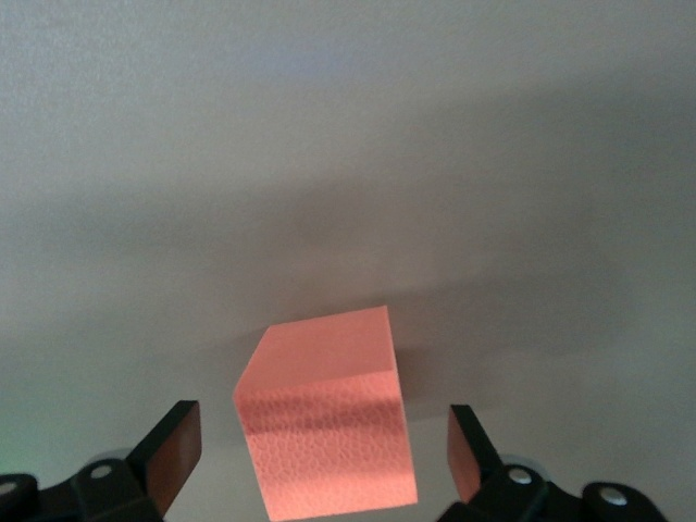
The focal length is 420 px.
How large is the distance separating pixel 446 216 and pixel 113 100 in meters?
0.141

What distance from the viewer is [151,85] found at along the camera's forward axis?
15.9 cm

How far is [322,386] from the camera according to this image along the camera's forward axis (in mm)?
144

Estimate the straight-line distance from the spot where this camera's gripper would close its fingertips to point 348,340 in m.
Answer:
0.034

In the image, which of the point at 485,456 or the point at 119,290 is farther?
the point at 119,290

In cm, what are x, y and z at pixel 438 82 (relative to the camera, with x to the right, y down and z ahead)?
(3.3, -7.0, 15.9)

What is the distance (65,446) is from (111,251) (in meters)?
0.132

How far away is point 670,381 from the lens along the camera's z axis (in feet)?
0.729

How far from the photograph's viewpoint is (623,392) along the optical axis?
0.737ft

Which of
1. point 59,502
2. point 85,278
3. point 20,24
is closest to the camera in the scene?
point 59,502

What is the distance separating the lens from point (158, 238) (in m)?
0.185

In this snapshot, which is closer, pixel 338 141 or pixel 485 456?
pixel 485 456

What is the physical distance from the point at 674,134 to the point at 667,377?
129mm

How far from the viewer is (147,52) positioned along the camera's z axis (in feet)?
0.506

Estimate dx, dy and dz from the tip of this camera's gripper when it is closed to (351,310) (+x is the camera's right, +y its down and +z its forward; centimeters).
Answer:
(1.1, -4.1, 3.7)

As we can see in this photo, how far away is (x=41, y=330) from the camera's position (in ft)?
0.671

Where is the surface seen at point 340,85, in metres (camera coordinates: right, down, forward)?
(-0.004, -0.068, 0.159)

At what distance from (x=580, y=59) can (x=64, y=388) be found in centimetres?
28.3

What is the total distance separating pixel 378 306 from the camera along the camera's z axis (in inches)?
7.88

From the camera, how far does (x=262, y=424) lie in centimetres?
14.8

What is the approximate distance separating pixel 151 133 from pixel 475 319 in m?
0.164

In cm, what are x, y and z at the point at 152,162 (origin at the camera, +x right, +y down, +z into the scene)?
(-8.1, -4.2, 17.1)

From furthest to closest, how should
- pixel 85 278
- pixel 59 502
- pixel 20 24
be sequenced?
pixel 85 278
pixel 20 24
pixel 59 502

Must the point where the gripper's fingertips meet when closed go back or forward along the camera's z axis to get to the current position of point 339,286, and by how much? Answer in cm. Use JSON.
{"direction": "forward", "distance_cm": 3.1}

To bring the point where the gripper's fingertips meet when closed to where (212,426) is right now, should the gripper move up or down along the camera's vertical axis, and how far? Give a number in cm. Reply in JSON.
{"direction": "down", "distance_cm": 2.7}

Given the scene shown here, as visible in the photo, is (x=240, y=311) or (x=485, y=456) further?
(x=240, y=311)

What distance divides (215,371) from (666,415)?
247mm
